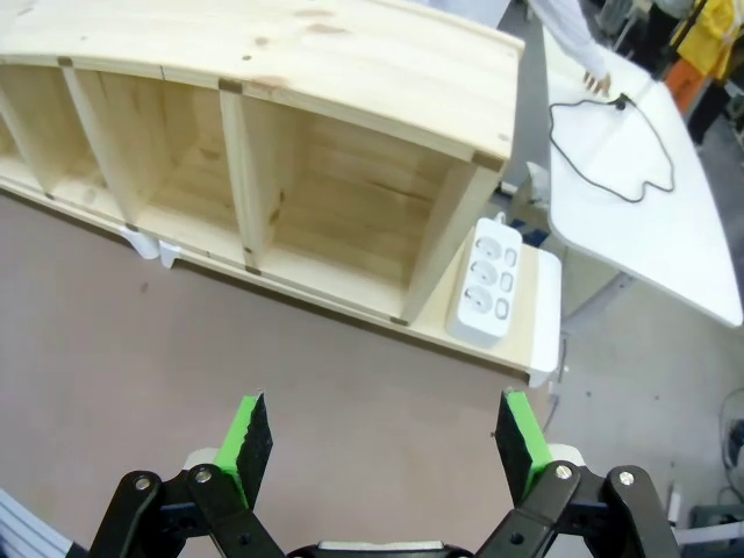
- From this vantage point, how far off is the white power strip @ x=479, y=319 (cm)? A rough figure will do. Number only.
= 49
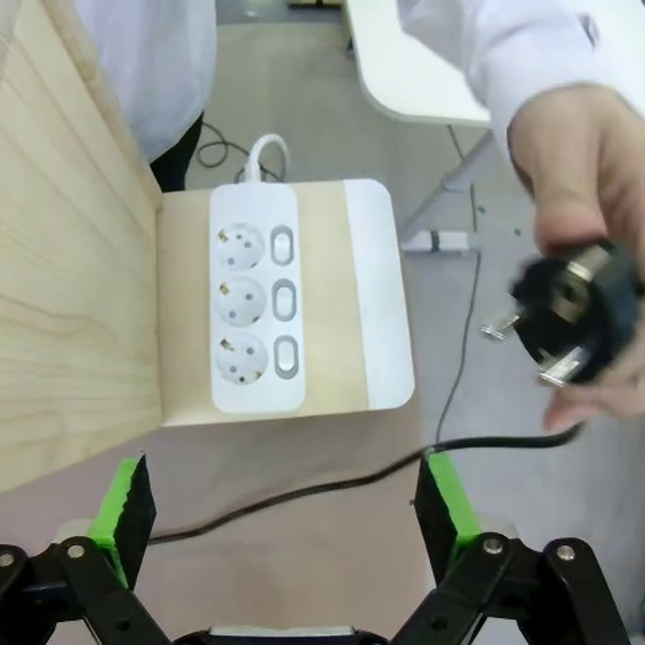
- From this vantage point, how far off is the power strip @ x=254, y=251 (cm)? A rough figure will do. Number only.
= 36
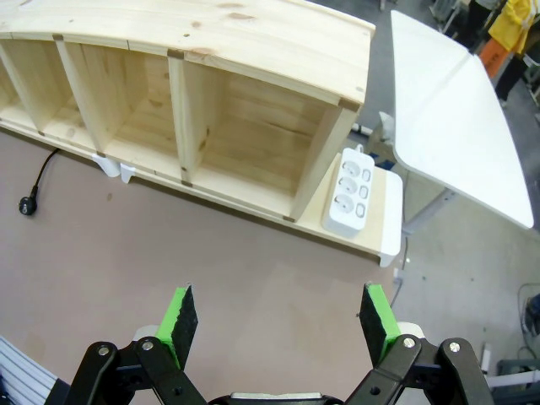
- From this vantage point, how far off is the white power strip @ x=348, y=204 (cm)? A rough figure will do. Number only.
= 53
